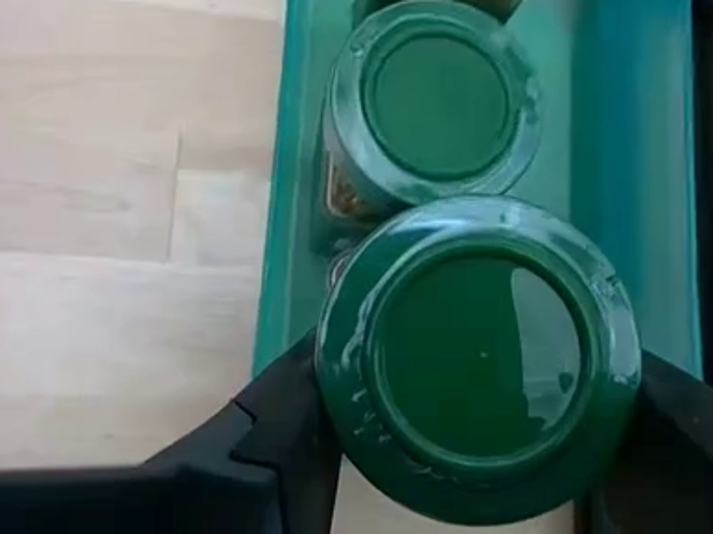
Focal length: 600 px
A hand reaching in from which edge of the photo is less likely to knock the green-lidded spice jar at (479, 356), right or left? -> Left.
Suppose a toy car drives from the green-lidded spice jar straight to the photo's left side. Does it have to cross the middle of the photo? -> Yes.
